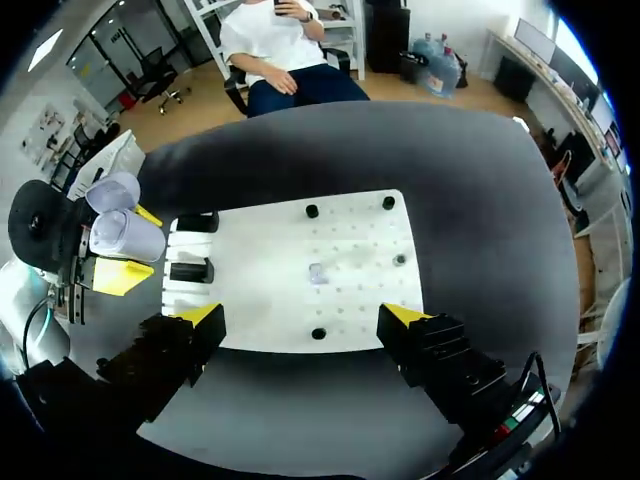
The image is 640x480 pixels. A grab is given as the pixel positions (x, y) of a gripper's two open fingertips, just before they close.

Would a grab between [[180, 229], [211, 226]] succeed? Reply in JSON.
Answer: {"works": false, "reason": "finger_hits_object"}

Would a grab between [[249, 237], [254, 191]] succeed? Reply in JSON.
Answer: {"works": false, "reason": "misses"}

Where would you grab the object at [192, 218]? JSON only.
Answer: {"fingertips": [[200, 243], [205, 211]]}

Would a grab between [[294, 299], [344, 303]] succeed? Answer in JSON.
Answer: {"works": false, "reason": "misses"}

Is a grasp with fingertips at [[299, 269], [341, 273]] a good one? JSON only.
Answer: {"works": true}

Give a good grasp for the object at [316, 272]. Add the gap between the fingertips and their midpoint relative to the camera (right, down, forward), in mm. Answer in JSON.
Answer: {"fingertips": [[300, 276], [339, 273]], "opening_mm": 37, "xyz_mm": [11, 39, 195]}

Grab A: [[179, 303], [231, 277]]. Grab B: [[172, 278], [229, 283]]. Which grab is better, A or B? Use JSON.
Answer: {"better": "B", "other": "slips"}

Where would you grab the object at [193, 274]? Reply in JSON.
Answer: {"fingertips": [[198, 293], [199, 256]]}

